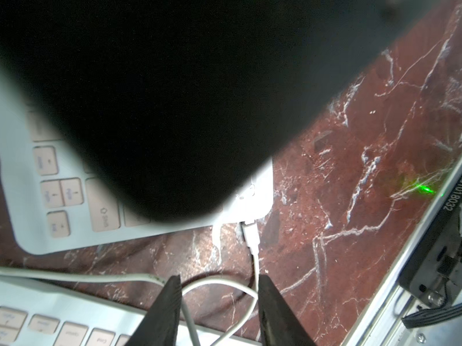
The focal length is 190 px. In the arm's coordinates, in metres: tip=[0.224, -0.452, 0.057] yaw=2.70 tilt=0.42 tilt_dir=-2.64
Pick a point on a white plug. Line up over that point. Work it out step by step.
White plug: at (251, 233)
Where the gripper would land: (204, 243)
Gap right in the picture ≈ 0.034 m
Gap up in the picture ≈ 0.003 m
Picture right, in the arm's axes = (cos(yaw), sin(yaw)) = (cos(2.70), sin(2.70)) = (-0.904, 0.427)
Picture up, in the arm's axes = (-sin(yaw), cos(yaw)) = (-0.427, -0.904)
Move = gap right * picture right + gap up * picture up = 0.034 * (-0.904, 0.427) + 0.003 * (-0.427, -0.904) = (-0.032, 0.012) m
New position = tip + move = (0.224, -0.452) + (-0.032, 0.012) = (0.192, -0.440) m
Length of the move = sqrt((-0.032)^2 + 0.012^2) = 0.034 m
Lined up before moving (within 0.02 m)? 0.034 >= 0.02, so no
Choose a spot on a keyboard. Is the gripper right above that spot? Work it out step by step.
Keyboard: at (1, 125)
Where the gripper would land: (204, 243)
Gap right in the picture ≈ -0.103 m
Gap up in the picture ≈ 0.072 m
Picture right, in the arm's axes = (cos(yaw), sin(yaw)) = (cos(2.70), sin(2.70)) = (-0.904, 0.427)
Picture up, in the arm's axes = (-sin(yaw), cos(yaw)) = (-0.427, -0.904)
Move = gap right * picture right + gap up * picture up = -0.103 * (-0.904, 0.427) + 0.072 * (-0.427, -0.904) = (0.062, -0.109) m
New position = tip + move = (0.224, -0.452) + (0.062, -0.109) = (0.286, -0.561) m
Length of the move = sqrt(0.062^2 + (-0.109)^2) = 0.125 m
Lined up (within 0.02 m)? 0.125 >= 0.02, so no
